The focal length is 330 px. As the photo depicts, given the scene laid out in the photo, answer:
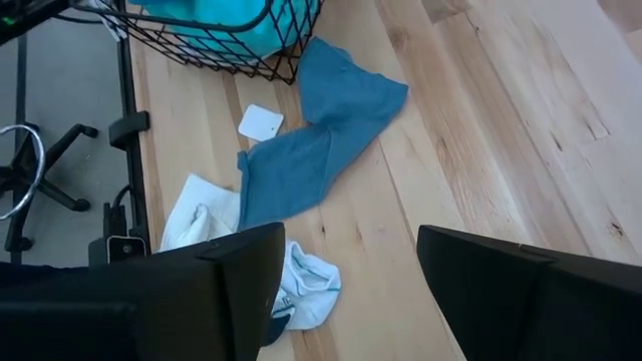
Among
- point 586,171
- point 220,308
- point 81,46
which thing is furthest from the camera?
point 81,46

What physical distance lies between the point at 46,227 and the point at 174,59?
1674 mm

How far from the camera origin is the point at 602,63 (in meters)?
0.275

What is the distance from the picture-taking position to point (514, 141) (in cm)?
28.2

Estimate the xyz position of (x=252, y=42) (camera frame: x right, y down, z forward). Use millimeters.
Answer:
(-65, -135, 312)

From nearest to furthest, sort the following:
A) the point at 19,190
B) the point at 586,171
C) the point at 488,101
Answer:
the point at 586,171 → the point at 488,101 → the point at 19,190

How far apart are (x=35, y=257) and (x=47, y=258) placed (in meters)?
0.084

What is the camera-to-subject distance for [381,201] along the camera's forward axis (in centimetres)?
30.3

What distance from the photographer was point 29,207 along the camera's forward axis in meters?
1.571

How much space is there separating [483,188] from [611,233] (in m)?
0.095

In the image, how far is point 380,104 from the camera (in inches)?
12.43

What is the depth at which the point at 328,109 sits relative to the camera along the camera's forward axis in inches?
12.33

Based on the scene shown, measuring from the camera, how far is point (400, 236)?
0.954ft

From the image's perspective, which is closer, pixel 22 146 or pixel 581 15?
pixel 581 15

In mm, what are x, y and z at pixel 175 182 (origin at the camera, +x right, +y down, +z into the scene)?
(-167, -2, 375)

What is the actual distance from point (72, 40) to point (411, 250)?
2.351 meters

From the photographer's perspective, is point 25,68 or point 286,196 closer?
point 286,196

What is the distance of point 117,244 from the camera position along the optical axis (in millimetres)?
326

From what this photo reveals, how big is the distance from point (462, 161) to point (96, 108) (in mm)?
1904

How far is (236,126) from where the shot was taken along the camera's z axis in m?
0.368

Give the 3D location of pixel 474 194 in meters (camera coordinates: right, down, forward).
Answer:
(0.134, 0.009, 0.281)

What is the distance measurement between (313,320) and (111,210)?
0.800 ft

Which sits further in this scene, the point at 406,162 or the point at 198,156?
the point at 198,156
